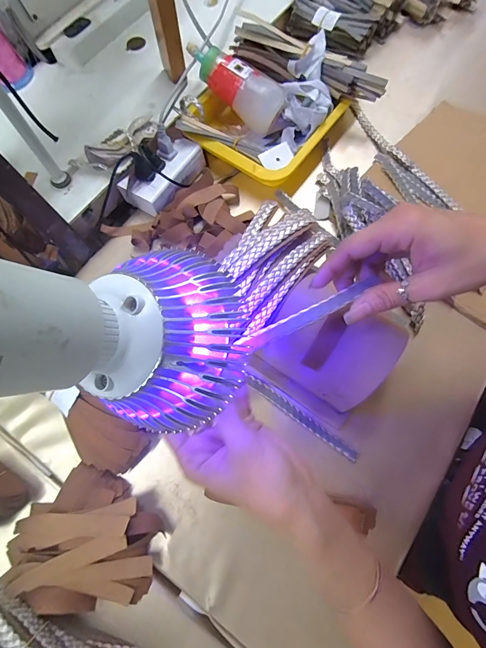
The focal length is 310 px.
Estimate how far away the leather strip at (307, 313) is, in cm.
24.2
